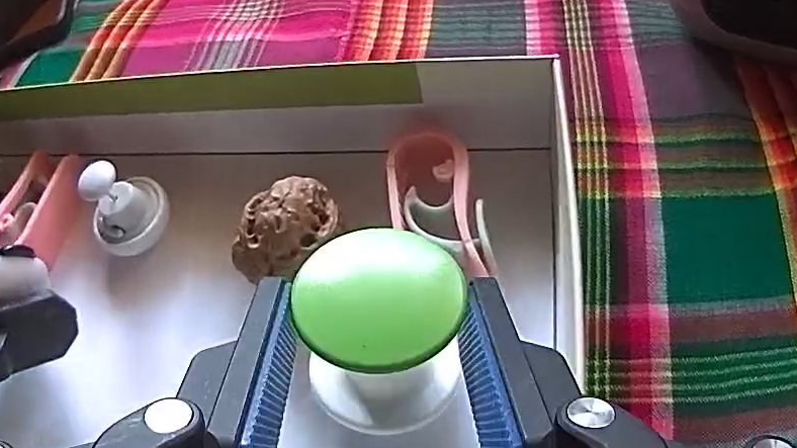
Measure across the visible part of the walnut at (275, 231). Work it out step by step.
True size ≈ 3.1 cm
Edges: (236, 267), (325, 186)
Apparent size = √((325 - 236)² + (267 - 186)²) = 120 px
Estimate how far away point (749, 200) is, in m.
0.154
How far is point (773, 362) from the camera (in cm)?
12.1
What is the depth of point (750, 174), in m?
0.160
